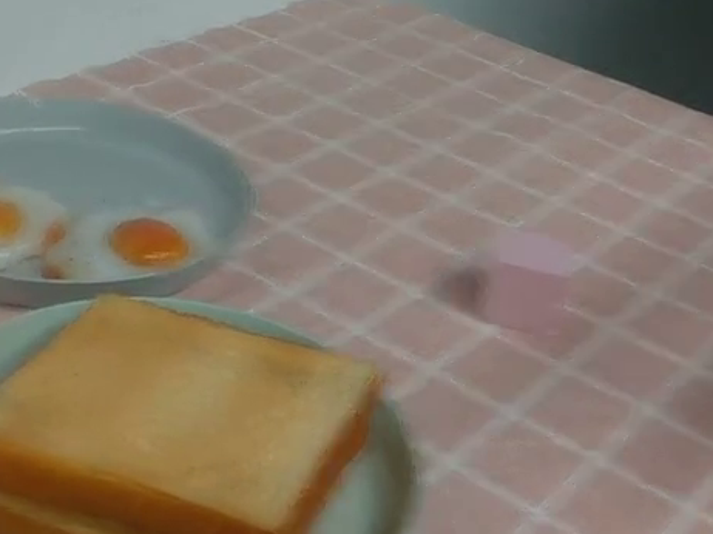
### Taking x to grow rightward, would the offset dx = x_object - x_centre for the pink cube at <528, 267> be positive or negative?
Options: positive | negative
positive

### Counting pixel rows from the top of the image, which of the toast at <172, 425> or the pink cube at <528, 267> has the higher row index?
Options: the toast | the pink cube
the toast

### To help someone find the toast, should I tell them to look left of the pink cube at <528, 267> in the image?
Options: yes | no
yes

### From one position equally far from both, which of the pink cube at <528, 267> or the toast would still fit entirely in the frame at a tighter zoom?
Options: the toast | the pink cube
the pink cube

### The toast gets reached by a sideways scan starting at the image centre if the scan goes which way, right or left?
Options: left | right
left

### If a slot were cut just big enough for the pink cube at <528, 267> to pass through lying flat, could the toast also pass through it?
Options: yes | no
no

